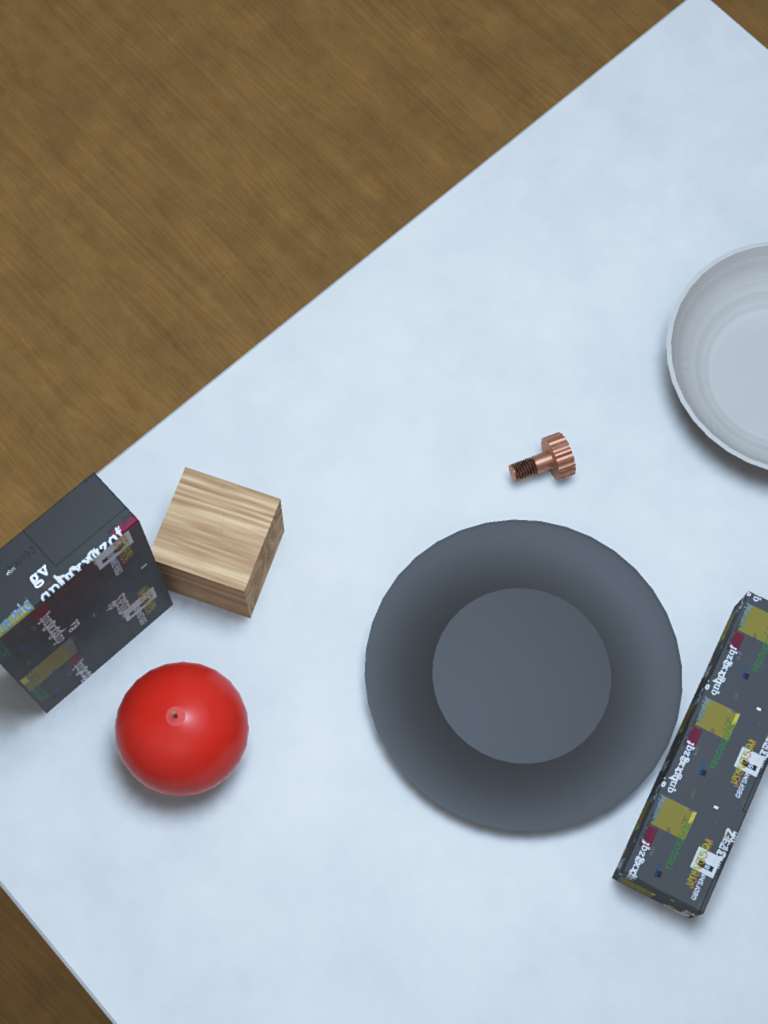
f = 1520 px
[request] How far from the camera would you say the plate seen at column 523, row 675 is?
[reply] 91.9 centimeters
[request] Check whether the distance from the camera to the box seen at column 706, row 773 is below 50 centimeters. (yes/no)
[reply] No
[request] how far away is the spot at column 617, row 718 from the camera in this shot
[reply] 90.8 centimeters
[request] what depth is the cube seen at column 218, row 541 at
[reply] 88.3 centimeters
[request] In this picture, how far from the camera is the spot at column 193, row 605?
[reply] 93.2 centimeters
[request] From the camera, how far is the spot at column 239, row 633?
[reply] 92.7 centimeters
